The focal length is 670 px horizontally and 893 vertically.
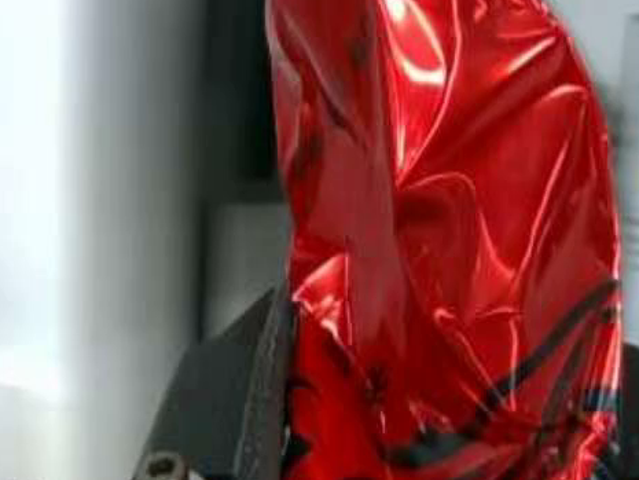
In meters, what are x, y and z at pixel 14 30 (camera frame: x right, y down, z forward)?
(-0.339, -0.172, 0.769)

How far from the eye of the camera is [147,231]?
83.7 centimetres

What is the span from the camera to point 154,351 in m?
0.867

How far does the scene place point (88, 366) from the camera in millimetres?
759

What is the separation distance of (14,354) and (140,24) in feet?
1.080

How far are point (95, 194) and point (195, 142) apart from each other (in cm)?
19.7

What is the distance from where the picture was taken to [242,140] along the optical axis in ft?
2.764

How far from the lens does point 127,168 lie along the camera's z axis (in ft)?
2.608

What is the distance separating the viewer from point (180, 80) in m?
0.880

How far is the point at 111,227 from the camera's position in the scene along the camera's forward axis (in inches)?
30.68

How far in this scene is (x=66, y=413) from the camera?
2.431ft

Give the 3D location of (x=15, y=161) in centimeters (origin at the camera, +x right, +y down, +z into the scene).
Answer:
(-34.6, -6.5, 78.0)

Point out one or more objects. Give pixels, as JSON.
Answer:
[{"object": "crumpled shiny red wrapper", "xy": [447, 367]}]
